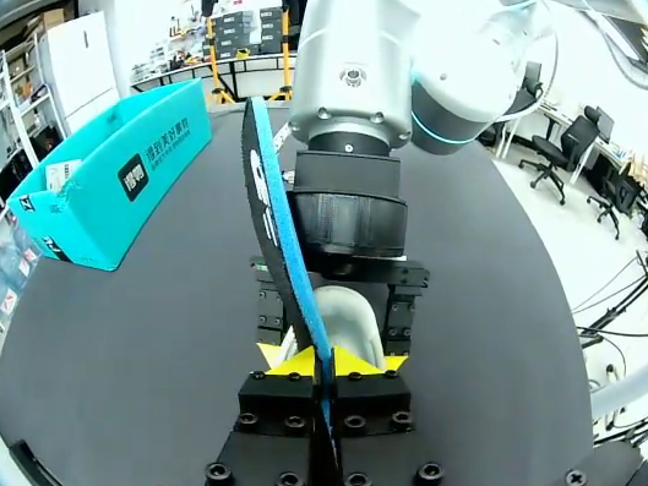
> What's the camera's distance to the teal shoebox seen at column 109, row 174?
25.4 centimetres.
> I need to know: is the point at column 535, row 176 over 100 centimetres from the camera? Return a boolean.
True
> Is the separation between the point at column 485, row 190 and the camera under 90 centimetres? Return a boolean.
True
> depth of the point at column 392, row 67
14.8 centimetres.
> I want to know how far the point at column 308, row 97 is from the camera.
15.5 centimetres.
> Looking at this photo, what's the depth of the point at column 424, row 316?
26.4 centimetres.
